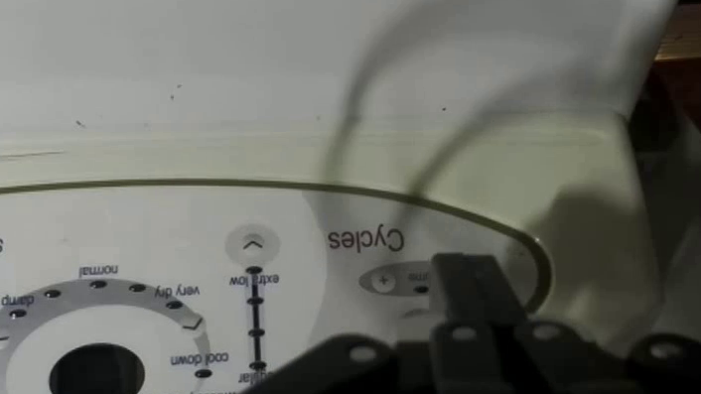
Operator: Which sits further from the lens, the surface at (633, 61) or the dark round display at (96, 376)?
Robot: The surface at (633, 61) lies farther out.
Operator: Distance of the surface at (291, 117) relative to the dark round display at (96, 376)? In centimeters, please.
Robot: Approximately 13.0 cm.
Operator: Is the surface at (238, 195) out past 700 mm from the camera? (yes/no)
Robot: no
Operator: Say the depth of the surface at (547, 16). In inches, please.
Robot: I'd say 11.5 in.
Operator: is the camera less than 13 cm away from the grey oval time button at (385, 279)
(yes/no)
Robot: no
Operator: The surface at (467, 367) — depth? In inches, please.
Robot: Around 4.6 in.
